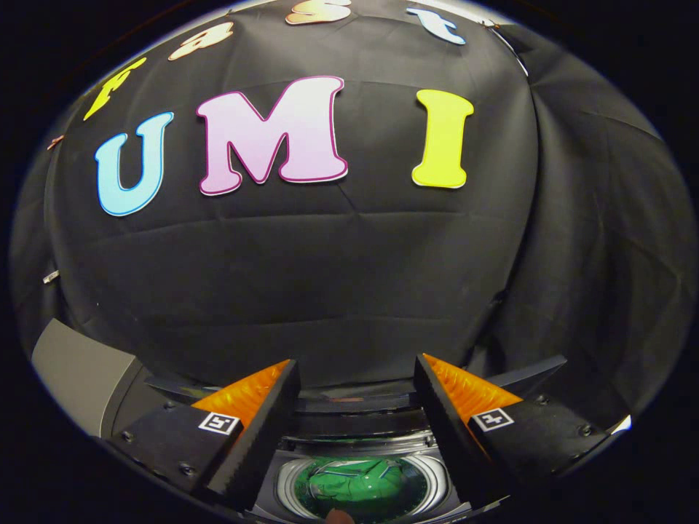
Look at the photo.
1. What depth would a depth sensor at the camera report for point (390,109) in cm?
43.8
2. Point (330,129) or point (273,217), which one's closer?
point (330,129)
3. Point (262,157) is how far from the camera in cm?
46.4
